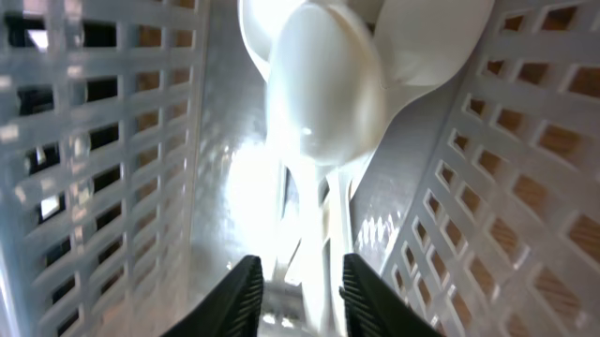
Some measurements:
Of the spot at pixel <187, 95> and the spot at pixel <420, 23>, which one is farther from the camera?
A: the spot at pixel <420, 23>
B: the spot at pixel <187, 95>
B
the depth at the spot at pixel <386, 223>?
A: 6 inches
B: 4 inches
A
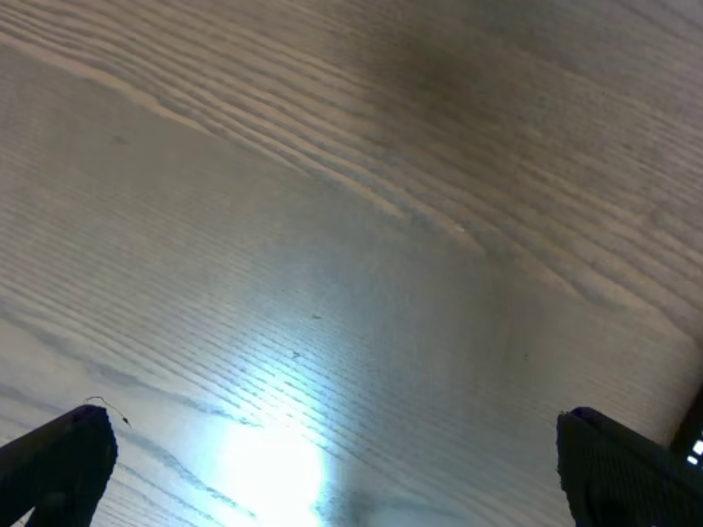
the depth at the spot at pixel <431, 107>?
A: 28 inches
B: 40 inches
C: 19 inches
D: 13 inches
D
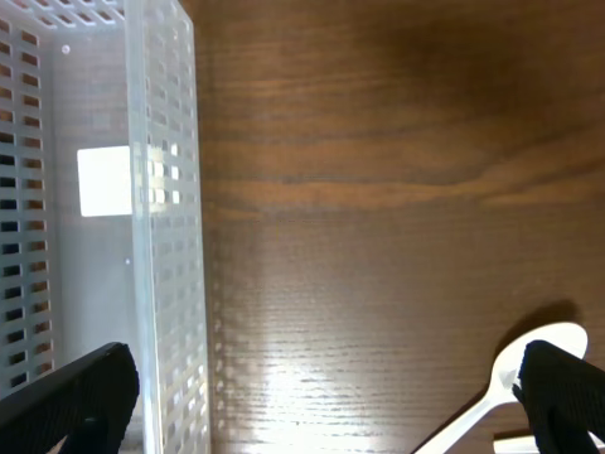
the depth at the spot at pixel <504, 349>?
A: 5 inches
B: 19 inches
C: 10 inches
C
